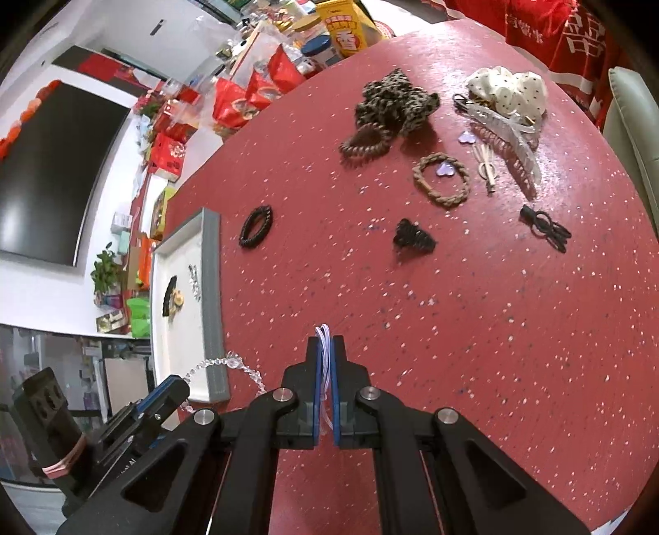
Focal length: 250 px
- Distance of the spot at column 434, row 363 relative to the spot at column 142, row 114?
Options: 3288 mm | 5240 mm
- 3288 mm
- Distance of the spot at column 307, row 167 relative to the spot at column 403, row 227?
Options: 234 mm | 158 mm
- 158 mm
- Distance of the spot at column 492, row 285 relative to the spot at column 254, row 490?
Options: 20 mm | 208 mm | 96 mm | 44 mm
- 208 mm
